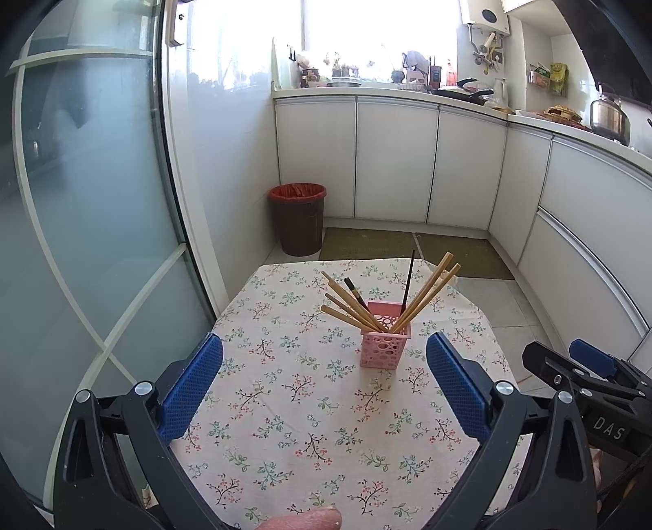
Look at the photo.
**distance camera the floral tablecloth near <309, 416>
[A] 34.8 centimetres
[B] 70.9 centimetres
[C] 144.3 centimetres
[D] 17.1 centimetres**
A

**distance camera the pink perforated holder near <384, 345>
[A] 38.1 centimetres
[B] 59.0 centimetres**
A

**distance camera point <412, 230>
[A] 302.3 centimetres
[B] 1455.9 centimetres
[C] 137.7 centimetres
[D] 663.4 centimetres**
C

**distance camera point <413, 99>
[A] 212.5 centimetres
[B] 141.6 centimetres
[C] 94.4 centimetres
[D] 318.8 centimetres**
C

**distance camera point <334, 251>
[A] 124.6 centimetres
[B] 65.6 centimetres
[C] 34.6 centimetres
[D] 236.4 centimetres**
A

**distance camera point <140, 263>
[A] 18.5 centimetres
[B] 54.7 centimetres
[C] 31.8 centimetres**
C

